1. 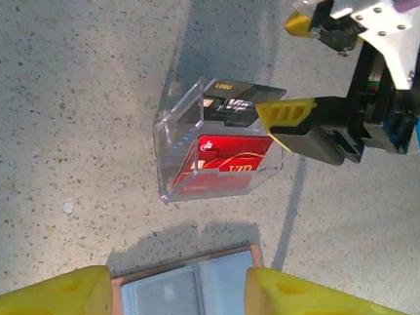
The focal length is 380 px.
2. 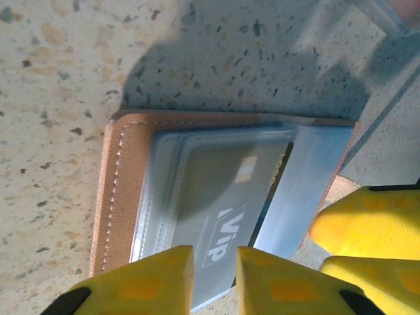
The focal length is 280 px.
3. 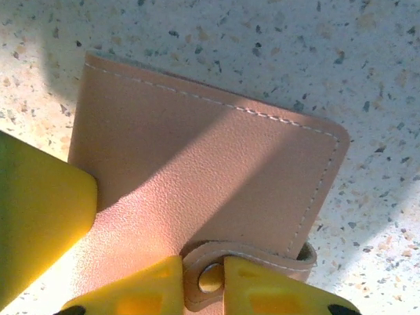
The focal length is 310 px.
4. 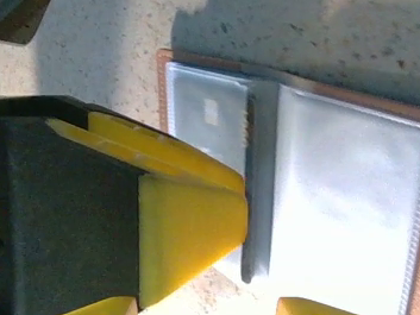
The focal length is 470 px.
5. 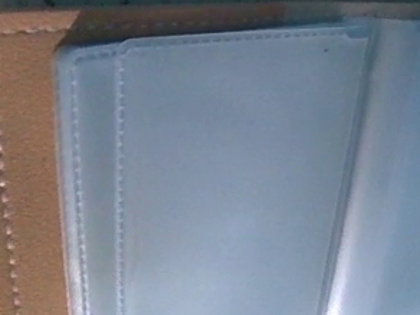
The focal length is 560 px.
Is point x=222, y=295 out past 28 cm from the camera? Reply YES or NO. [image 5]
NO
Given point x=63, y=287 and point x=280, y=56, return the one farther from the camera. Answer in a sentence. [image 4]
Given point x=63, y=287 and point x=280, y=56, the farther one from the lens is point x=280, y=56.
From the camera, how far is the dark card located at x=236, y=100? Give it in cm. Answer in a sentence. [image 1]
The distance from the camera to the dark card located at x=236, y=100 is 30.8 cm.
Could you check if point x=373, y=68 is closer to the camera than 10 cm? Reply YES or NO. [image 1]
NO
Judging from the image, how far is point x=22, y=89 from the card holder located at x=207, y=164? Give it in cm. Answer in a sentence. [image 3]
distance from point x=22, y=89 to the card holder located at x=207, y=164 is roughly 6.4 cm
